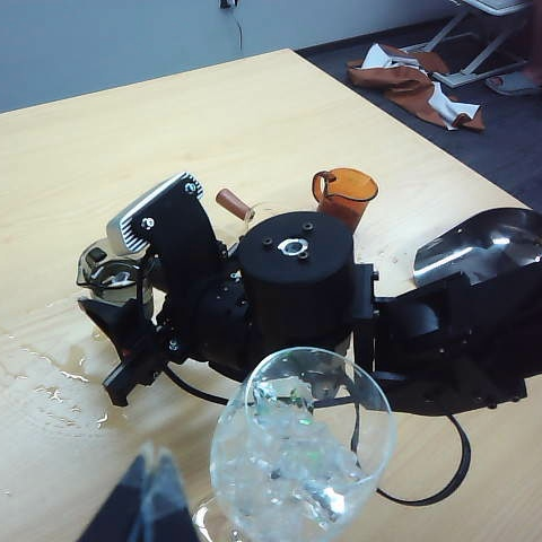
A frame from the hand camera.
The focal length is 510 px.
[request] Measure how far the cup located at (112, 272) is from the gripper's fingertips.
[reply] I'd put it at 323 millimeters.
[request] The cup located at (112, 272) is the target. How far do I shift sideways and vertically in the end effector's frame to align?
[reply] Shift 63 millimeters to the left and 120 millimeters down.
